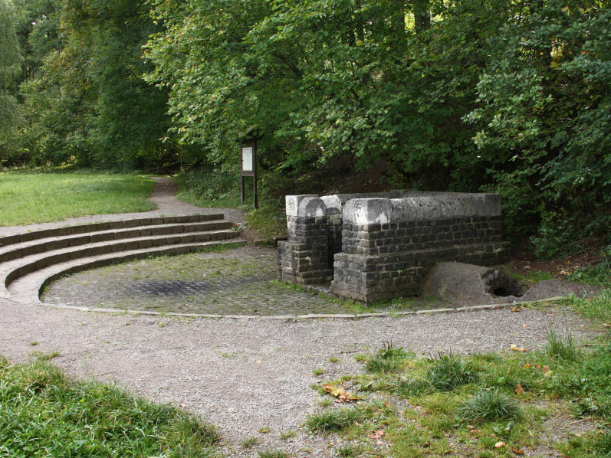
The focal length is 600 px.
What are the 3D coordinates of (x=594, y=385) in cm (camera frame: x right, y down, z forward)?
(202, 110, 415)

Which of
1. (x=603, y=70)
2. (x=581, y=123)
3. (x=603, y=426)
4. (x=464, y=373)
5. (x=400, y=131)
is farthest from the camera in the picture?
(x=400, y=131)

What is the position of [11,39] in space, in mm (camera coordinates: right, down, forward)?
(-13594, -8783, 28470)

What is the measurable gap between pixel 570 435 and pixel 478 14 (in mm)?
8195

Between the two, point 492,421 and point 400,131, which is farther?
point 400,131

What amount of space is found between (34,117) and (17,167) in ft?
19.6

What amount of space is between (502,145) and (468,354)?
186 inches

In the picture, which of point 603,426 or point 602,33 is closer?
point 603,426

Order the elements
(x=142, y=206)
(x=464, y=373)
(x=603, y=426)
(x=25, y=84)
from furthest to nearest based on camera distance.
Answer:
(x=25, y=84) > (x=142, y=206) > (x=464, y=373) > (x=603, y=426)

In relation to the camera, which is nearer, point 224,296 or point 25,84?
point 224,296

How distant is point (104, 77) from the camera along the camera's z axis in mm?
20527

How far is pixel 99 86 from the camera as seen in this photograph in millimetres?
21205

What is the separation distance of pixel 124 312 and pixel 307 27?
6295 mm

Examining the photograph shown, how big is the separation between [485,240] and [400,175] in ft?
17.7

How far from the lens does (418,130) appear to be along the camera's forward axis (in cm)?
1109

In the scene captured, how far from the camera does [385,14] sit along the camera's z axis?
11422mm

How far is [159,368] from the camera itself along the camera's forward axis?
17.1ft

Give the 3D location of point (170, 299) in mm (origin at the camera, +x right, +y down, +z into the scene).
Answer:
(-1977, 1029, 8988)

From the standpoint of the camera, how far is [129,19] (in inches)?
846

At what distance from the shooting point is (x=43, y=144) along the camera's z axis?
122 feet

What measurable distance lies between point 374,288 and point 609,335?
11.8ft

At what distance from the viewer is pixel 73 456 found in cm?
342

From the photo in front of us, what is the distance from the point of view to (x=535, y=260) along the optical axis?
10.4 metres
